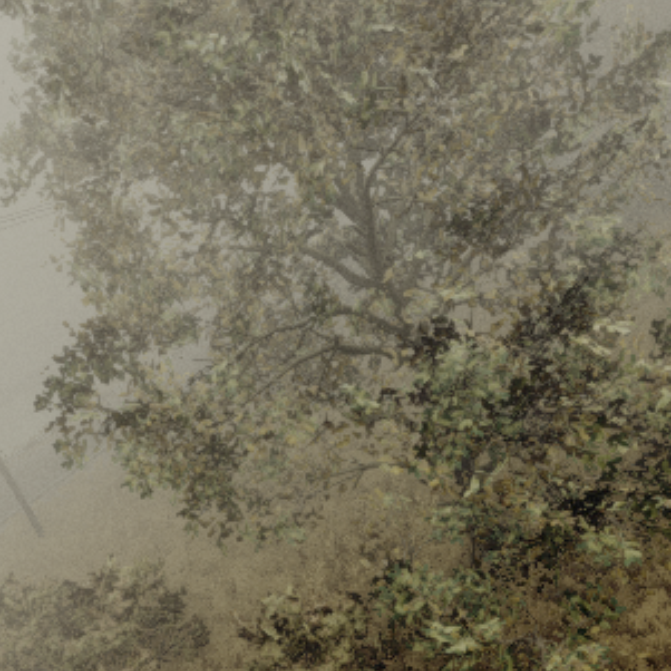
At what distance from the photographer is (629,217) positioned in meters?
32.3

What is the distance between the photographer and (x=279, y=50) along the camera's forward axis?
7943mm

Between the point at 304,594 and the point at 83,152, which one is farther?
the point at 304,594

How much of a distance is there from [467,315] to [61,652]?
2047cm

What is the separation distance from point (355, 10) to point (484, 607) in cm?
843

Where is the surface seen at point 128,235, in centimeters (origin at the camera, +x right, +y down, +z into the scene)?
(-311, -147, 1028)

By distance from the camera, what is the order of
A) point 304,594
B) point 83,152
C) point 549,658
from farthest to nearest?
point 304,594 → point 83,152 → point 549,658

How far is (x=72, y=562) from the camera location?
892 inches

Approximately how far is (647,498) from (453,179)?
5.64m

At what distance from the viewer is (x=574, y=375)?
32.6 ft

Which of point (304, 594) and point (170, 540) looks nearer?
point (304, 594)

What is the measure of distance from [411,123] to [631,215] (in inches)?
983

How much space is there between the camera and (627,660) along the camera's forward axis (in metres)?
11.4

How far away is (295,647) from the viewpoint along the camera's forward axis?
36.1 feet

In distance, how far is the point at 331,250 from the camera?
15924 millimetres

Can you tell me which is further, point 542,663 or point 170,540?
point 170,540

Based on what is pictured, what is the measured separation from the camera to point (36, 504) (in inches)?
1180

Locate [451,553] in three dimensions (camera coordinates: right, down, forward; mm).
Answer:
(2234, 4518, 14988)

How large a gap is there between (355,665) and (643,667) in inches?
161

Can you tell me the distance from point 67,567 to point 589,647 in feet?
58.1

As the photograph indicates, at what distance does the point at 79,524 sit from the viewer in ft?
83.0

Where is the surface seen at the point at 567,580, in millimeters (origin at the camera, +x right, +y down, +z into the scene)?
(3963, 4406, 13345)

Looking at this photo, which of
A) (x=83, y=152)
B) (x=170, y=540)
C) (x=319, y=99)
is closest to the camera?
(x=319, y=99)
